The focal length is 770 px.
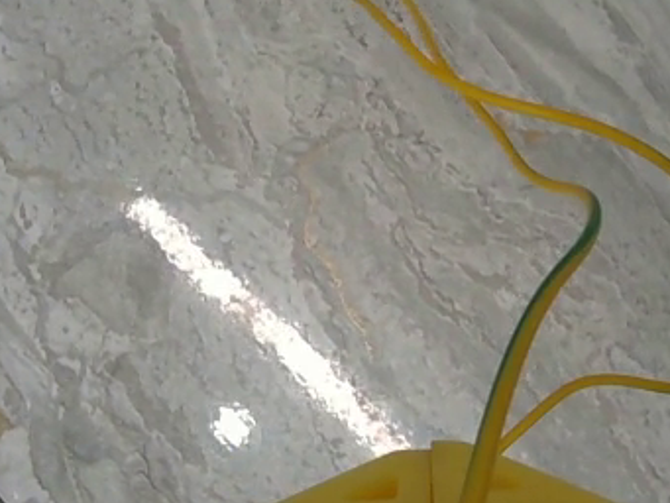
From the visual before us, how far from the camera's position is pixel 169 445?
8.31 inches

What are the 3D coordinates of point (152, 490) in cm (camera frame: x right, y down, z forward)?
(-4.7, 6.3, 21.4)

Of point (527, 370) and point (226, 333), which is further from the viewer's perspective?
point (226, 333)

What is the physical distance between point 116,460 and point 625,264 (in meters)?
0.142

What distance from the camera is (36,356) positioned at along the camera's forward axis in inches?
8.79

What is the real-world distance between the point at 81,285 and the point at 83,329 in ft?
0.038

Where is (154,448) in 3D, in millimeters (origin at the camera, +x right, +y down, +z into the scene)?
(-47, 52, 213)

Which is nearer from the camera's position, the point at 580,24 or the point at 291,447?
the point at 580,24

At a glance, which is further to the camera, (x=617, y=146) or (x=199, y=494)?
(x=199, y=494)

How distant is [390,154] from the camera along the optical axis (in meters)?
0.186

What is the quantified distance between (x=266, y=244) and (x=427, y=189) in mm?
44

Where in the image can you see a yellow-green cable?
(535, 313)

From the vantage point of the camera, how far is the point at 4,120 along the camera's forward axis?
22.2cm

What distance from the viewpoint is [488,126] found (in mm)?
178

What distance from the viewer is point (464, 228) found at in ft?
0.594

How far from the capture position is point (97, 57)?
0.693 ft

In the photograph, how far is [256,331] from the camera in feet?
0.659

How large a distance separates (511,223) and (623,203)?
2.6 cm
